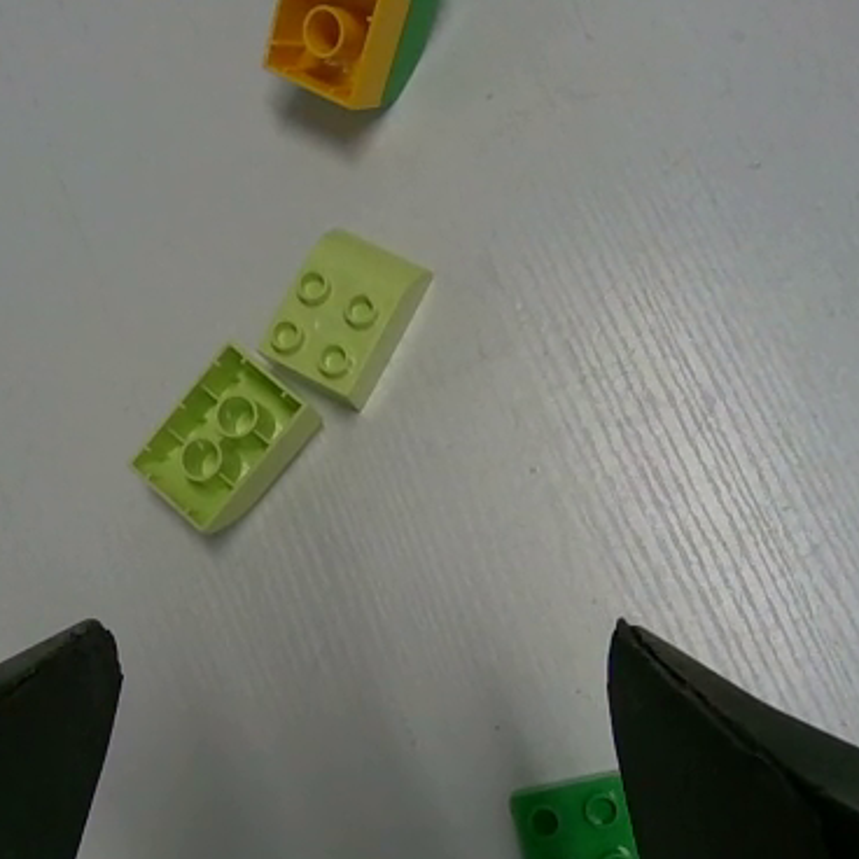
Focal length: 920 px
For the yellow-green lego at pixel (334, 332), the width is 33 millimetres.
The range from the camera to the yellow-green lego at pixel (334, 332) is 262 millimetres.
From the viewpoint of this photo, the yellow lego at pixel (339, 22) is 254 millimetres away.
